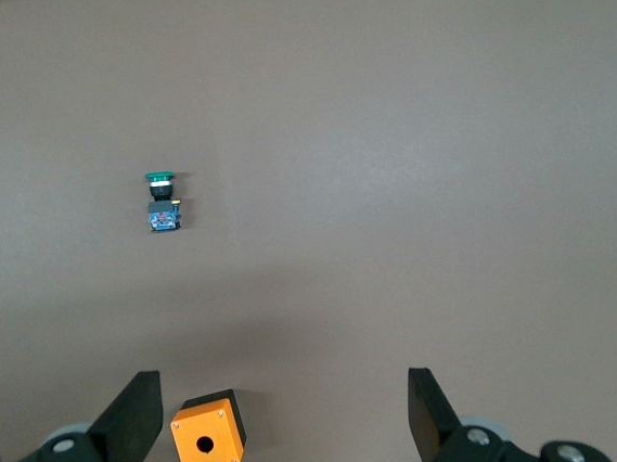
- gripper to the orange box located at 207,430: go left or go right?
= left
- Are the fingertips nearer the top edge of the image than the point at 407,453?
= yes
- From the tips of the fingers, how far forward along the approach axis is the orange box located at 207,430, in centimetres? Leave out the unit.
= 34.7
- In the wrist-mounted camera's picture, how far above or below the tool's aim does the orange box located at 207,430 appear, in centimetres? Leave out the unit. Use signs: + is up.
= -24.8
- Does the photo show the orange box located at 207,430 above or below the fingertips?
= below
